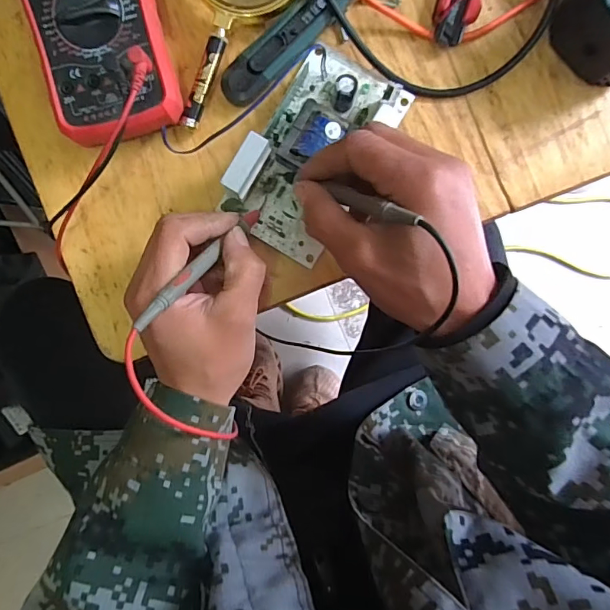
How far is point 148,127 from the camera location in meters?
0.32

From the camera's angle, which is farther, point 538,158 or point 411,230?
point 538,158

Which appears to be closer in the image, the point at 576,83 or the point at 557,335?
the point at 557,335

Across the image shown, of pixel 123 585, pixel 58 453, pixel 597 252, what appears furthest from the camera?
pixel 597 252

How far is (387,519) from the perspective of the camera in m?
0.34

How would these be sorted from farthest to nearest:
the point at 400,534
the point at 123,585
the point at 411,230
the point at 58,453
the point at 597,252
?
the point at 597,252 > the point at 58,453 > the point at 400,534 > the point at 123,585 > the point at 411,230

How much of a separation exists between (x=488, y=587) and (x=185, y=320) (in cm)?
21.5

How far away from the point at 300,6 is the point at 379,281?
0.724 ft

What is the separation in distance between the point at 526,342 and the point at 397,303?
69 millimetres

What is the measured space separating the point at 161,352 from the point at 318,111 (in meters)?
0.19

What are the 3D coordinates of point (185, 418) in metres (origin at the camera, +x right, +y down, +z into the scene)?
(-0.076, 0.071, 0.290)

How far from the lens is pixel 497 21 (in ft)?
1.13

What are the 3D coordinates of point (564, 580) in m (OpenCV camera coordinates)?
(0.127, 0.135, 0.238)

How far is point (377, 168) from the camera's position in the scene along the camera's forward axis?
243 millimetres

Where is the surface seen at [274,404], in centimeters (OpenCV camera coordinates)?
(-5.3, 16.8, 78.4)

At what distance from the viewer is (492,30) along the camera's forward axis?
13.64 inches

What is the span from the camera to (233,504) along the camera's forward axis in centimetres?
35.1

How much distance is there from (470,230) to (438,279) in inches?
1.29

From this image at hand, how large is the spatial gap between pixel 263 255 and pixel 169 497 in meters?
0.18

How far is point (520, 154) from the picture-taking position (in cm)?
35.2

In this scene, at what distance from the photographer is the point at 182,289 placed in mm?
266

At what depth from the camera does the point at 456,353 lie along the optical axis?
25.9cm

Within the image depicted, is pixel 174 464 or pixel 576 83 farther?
pixel 576 83
